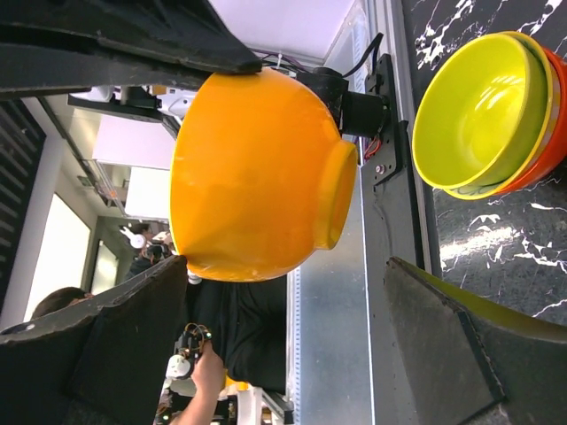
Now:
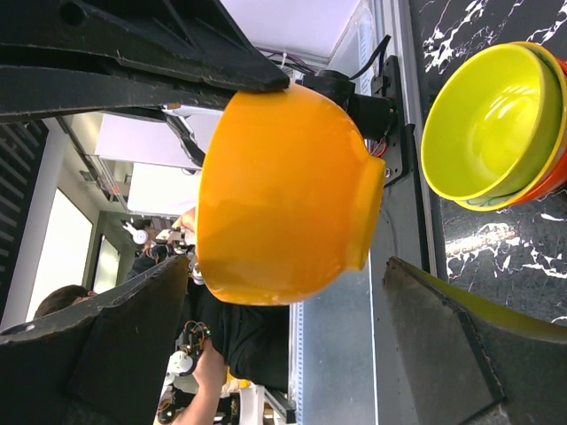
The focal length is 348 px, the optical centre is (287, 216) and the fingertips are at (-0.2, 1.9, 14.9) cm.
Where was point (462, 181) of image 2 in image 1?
[452, 171]
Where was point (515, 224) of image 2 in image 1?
[506, 215]
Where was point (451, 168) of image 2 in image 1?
[441, 158]
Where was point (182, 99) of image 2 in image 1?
[160, 80]
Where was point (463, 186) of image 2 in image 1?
[453, 175]
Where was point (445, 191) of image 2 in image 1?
[434, 180]
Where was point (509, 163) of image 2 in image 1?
[497, 149]
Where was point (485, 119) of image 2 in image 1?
[475, 110]
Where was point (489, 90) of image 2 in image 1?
[478, 81]
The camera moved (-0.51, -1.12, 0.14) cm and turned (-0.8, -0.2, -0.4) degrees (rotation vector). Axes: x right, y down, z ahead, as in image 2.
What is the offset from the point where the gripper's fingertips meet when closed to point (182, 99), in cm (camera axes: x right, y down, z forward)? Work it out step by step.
Match in image 1: (160, 80)
Lens distortion: small
Corrected for the turn = (160, 80) rotated by (0.8, 0.2, 0.4) degrees = (162, 74)
Shift in y = 74 - 99 = -25 px
Pixels from centre = 74 - 216 = -142 px
Depth = (focal length · move down - pixels from centre · move ahead) / shift = (348 · (-1.12) - (-142) · 0.14) / (-25) = (-389.76 - (-19.88)) / (-25) = -369.88 / (-25) = 14.8 cm
Right of the camera = (x - centre x) · depth / focal length = (182 - 287) · 14.8 / 348 = -4.5 cm
Down from the camera = (y - centre y) · depth / focal length = (99 - 216) · 14.8 / 348 = -5.0 cm
Offset = (right, down, depth) - fingertips = (-4.5, -5.0, 14.8) - (-0.2, 1.9, 14.9) = (-4.3, -6.9, -0.1) cm
Would closing now pinch that exact spot? no
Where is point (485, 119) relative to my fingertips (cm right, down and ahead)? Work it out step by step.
Match in image 1: (475, 110)
Lens distortion: small
Corrected for the turn = (475, 110) rotated by (0.8, 0.2, 0.4) degrees = (478, 106)
Shift in y = 106 - 119 = -13 px
Pixels from centre = 106 - 216 = -110 px
Depth = (focal length · move down - pixels from centre · move ahead) / shift = (348 · (-1.12) - (-110) · 0.14) / (-13) = (-389.76 - (-15.4)) / (-13) = -374.36 / (-13) = 28.8 cm
Right of the camera ≈ 16.6 cm
Down from the camera ≈ -8.1 cm
Offset = (right, down, depth) - fingertips = (16.6, -8.1, 28.8) - (-0.2, 1.9, 14.9) = (16.8, -10.0, 13.9) cm
Would closing now pinch that exact spot? no
